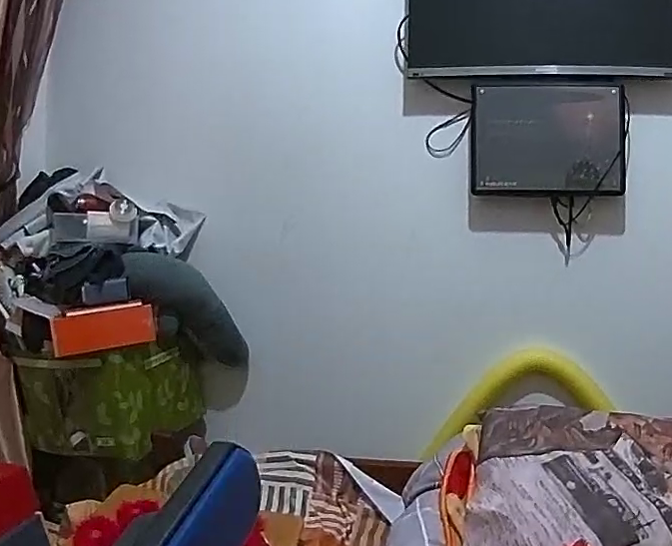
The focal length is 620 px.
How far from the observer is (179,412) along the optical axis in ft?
5.505

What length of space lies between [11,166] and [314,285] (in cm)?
110.5

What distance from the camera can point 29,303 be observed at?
1503mm

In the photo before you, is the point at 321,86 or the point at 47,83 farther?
the point at 47,83

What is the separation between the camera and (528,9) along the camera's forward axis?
4.582 feet

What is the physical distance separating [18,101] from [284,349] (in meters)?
1.217

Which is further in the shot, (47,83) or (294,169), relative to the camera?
(47,83)

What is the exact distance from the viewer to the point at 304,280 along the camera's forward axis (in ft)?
5.692

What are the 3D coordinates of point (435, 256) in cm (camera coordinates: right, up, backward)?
(26.4, 4.5, -160.8)

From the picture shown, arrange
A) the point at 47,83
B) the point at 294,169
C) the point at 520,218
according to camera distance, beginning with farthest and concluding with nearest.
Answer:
the point at 47,83 → the point at 294,169 → the point at 520,218

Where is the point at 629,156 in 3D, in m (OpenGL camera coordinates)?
(0.739, 0.307, -1.417)

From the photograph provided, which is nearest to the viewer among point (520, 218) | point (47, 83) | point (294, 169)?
point (520, 218)

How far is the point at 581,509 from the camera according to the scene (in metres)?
0.669

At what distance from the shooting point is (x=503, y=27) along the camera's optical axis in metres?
1.422

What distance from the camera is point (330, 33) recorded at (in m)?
1.642

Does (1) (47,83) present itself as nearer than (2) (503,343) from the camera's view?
No

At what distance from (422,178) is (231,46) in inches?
28.27

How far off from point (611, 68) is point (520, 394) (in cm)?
88.7

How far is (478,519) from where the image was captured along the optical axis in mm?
665

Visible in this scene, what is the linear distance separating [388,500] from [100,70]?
1648mm

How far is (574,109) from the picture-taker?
4.532 feet

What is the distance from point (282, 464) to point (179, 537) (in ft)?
3.534

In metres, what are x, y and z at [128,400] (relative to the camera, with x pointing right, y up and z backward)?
(-0.536, -0.308, -1.463)
